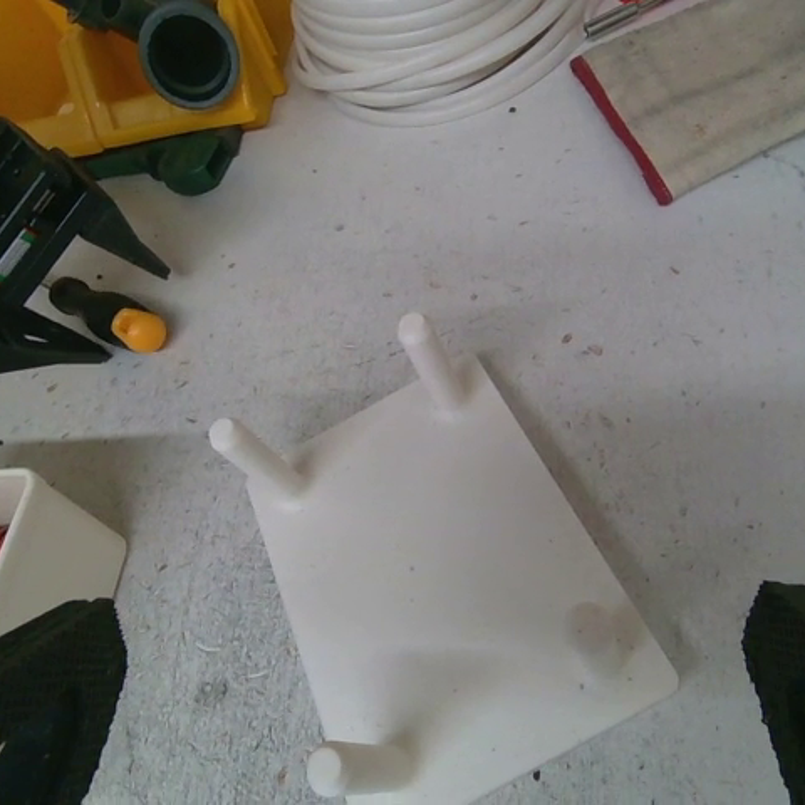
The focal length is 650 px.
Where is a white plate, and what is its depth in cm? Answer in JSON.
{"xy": [446, 571], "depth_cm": 25.2}
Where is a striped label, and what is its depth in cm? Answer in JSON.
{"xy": [22, 237], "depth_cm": 27.6}
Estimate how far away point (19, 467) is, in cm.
36.2
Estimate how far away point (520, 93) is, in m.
0.397
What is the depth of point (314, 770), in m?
0.174
